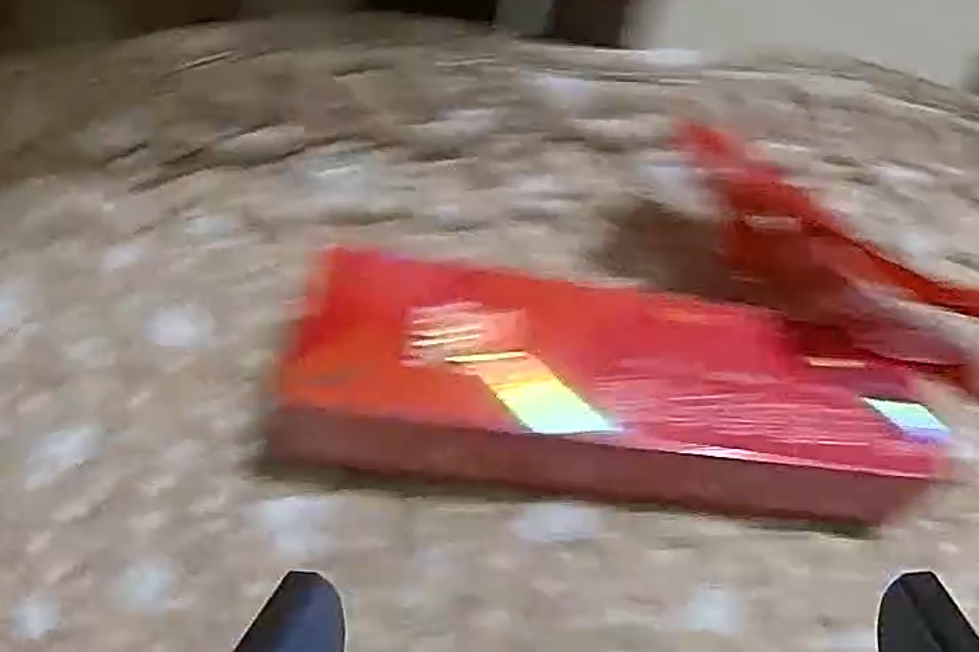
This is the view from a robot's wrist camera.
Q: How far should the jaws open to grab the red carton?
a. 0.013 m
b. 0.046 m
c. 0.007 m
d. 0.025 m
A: b
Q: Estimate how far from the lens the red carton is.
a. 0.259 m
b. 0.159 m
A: b
